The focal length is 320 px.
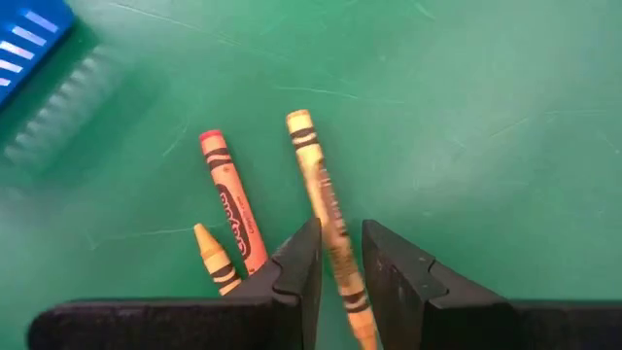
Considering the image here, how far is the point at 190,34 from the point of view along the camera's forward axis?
12.8 cm

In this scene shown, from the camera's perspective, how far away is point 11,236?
128mm

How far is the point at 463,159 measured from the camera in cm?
11.9

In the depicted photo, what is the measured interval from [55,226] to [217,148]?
0.076 metres

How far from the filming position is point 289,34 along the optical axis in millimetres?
126

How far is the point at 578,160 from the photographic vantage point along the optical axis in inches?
4.57

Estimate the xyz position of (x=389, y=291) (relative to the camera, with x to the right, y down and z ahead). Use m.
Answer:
(0.018, 0.027, 0.076)

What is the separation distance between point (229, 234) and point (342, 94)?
70 millimetres

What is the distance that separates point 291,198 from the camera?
122mm

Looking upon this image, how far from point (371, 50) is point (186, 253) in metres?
0.108

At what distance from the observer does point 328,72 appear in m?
0.124

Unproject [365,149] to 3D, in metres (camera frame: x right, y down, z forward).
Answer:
(0.020, -0.011, 0.121)

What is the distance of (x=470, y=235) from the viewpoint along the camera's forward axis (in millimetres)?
117

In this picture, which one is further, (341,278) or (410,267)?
(341,278)

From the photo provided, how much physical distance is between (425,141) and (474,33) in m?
0.047

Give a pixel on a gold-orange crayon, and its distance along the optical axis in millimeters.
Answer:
(326, 210), 113 millimeters

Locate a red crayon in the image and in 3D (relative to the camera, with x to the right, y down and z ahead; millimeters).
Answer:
[230, 198], at (-31, 8, 116)
